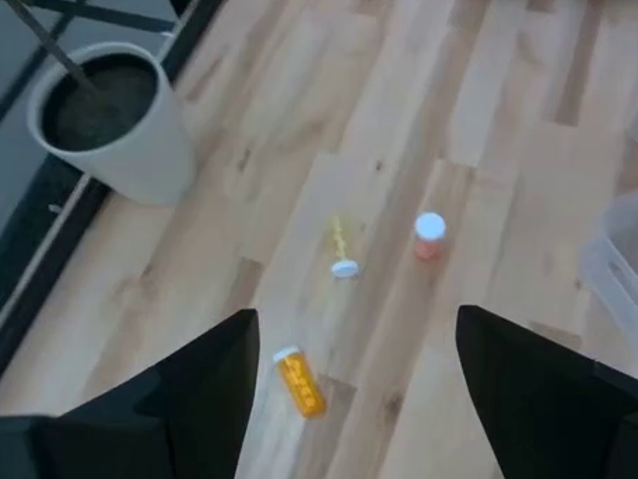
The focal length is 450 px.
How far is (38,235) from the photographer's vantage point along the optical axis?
83.1cm

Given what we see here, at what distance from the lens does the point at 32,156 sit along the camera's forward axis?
5.644ft

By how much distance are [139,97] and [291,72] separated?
21.6 centimetres

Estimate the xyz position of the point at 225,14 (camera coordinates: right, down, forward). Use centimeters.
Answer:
(-13.2, -31.9, 64.6)

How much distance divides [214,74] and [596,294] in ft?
1.691

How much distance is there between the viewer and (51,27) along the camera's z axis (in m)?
2.037

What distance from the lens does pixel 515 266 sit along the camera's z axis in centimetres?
45.1

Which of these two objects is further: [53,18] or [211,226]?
[53,18]

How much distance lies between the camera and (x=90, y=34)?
1.983 m

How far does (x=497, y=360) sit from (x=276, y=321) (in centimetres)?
39.0

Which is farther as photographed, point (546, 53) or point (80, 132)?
point (546, 53)

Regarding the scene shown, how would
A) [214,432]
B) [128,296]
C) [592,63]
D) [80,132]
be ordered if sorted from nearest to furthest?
1. [214,432]
2. [80,132]
3. [128,296]
4. [592,63]

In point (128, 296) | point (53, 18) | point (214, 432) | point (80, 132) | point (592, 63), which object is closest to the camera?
point (214, 432)

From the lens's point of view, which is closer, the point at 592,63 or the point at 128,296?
the point at 128,296

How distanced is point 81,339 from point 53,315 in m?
0.048

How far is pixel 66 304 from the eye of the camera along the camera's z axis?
50.1 cm

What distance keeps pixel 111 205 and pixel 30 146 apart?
151.3 centimetres

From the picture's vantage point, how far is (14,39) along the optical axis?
1.991 meters

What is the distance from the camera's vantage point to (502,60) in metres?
0.549

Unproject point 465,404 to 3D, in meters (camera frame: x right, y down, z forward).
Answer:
(0.133, 0.149, 0.409)

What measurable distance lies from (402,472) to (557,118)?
16.06 inches

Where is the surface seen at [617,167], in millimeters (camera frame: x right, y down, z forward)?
(313, -75, 477)

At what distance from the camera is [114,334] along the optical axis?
480 millimetres
